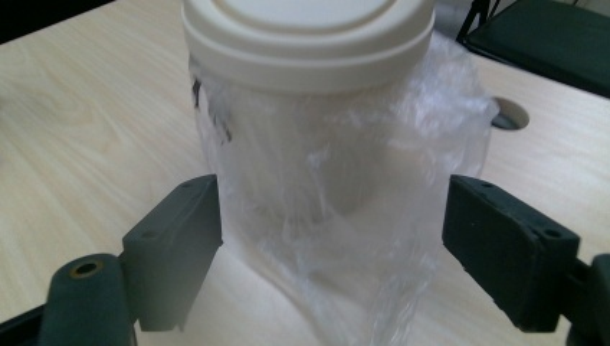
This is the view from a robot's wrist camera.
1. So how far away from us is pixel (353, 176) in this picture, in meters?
0.163 meters
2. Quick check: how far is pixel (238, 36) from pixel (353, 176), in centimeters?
8.6 centimeters
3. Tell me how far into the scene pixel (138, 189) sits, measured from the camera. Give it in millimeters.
259 millimeters
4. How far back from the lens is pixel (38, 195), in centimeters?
25.9 centimeters
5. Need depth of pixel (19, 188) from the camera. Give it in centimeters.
26.4 centimeters
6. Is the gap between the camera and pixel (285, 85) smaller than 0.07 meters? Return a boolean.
false
